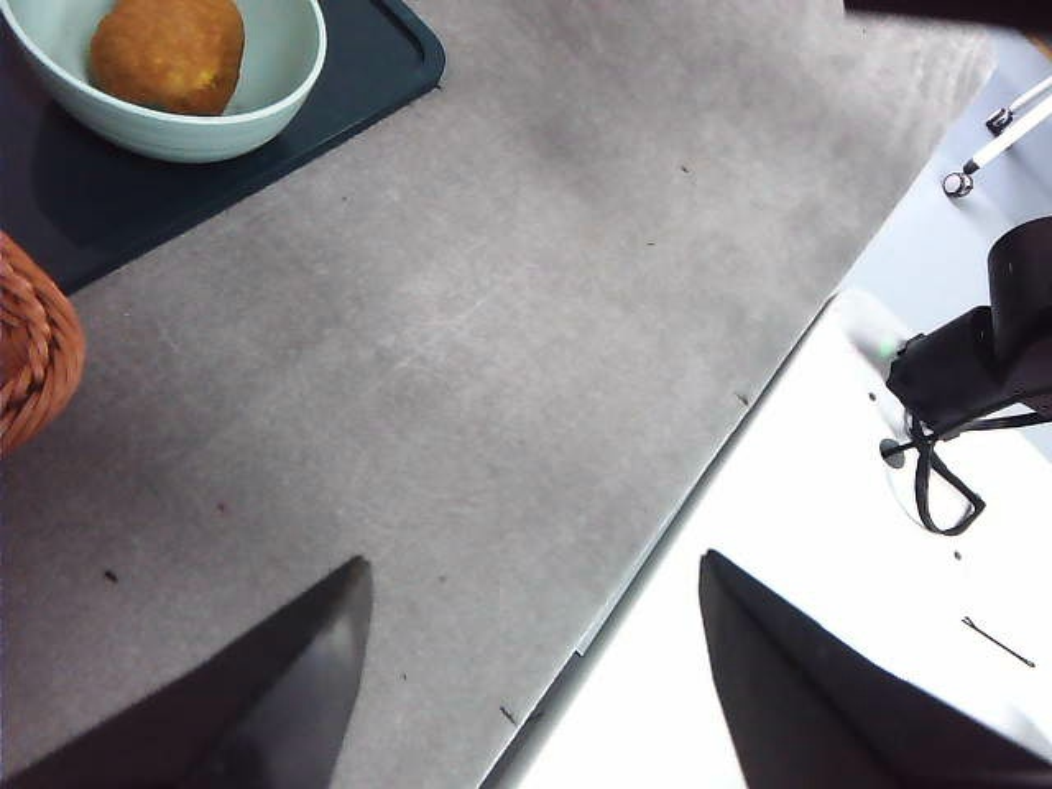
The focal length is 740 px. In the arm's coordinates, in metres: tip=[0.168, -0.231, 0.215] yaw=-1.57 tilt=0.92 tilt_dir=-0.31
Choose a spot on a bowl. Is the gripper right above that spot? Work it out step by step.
Bowl: at (281, 74)
Where the gripper would land: (351, 710)
Error right in the picture ≈ -0.071 m
Error up in the picture ≈ 0.264 m
Picture right, in the arm's axes = (cos(yaw), sin(yaw)) = (cos(-1.57), sin(-1.57)) = (0.001, -1.000)
Picture up, in the arm's axes = (-sin(yaw), cos(yaw)) = (1.000, 0.001)
Move = error right × picture right + error up × picture up = -0.071 × (0.001, -1.000) + 0.264 × (1.000, 0.001) = (0.264, 0.071) m
Goal = tip + move = (0.168, -0.231) + (0.264, 0.071) = (0.432, -0.160) m
Distance to move = √(0.264² + 0.071²) = 0.273 m
Lined up (within 0.02 m)? 0.273 ≥ 0.02, so no
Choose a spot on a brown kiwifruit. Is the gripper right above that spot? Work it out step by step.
Brown kiwifruit: at (170, 55)
Where the gripper would land: (351, 710)
Error right in the picture ≈ -0.111 m
Error up in the picture ≈ 0.235 m
Picture right, in the arm's axes = (cos(yaw), sin(yaw)) = (cos(-1.57), sin(-1.57)) = (0.001, -1.000)
Picture up, in the arm's axes = (-sin(yaw), cos(yaw)) = (1.000, 0.001)
Move = error right × picture right + error up × picture up = -0.111 × (0.001, -1.000) + 0.235 × (1.000, 0.001) = (0.235, 0.111) m
Goal = tip + move = (0.168, -0.231) + (0.235, 0.111) = (0.403, -0.120) m
Distance to move = √(0.235² + 0.111²) = 0.260 m
Lined up (within 0.02 m)? 0.260 ≥ 0.02, so no
